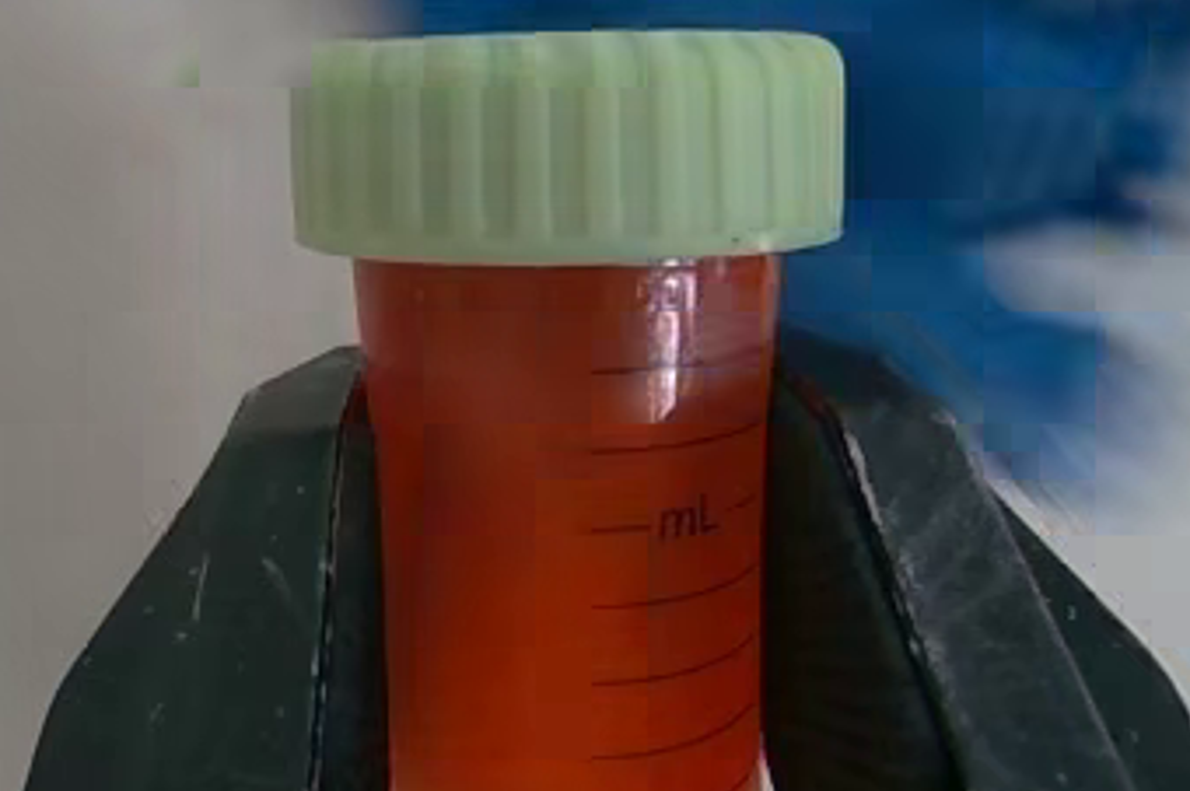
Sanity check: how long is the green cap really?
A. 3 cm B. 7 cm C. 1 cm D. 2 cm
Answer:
A.
